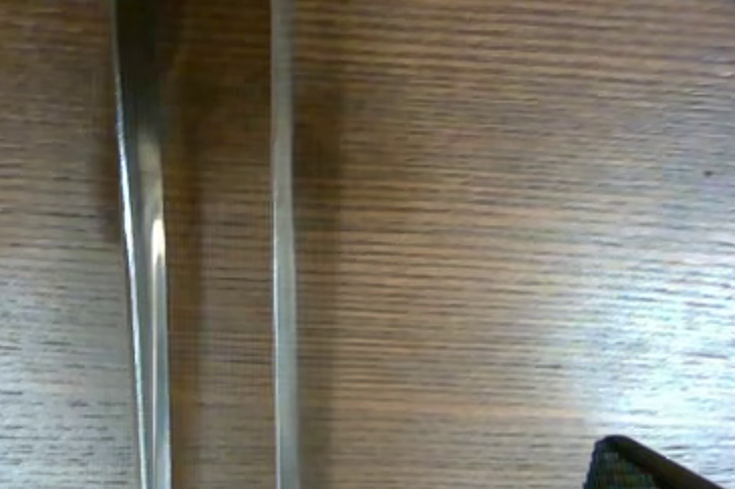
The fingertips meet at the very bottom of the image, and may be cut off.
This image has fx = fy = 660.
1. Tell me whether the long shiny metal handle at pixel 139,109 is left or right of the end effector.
Left!
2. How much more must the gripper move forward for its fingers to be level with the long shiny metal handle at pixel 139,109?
Around 3.4 cm to go.
